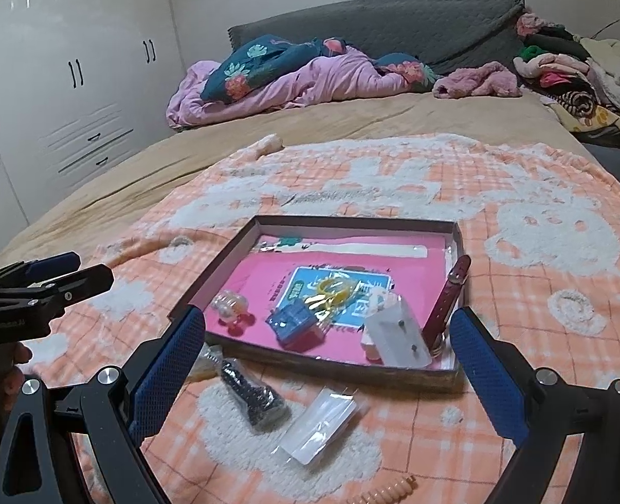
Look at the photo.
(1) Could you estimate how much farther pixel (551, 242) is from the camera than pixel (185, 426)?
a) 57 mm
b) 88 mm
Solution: b
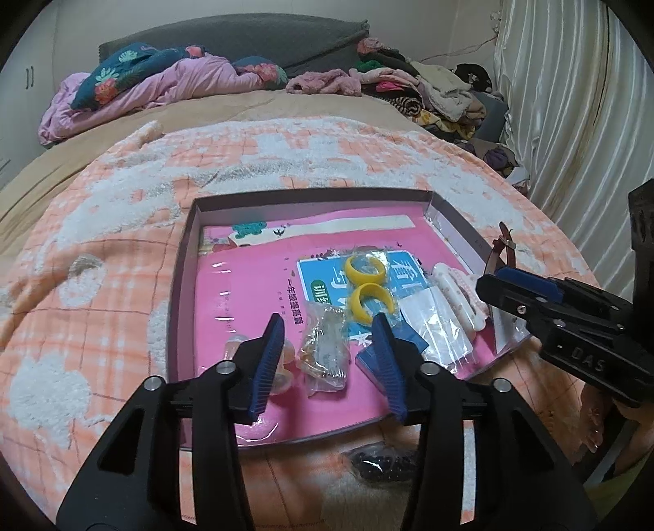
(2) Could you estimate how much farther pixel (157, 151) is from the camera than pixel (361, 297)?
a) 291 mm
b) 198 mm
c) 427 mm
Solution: b
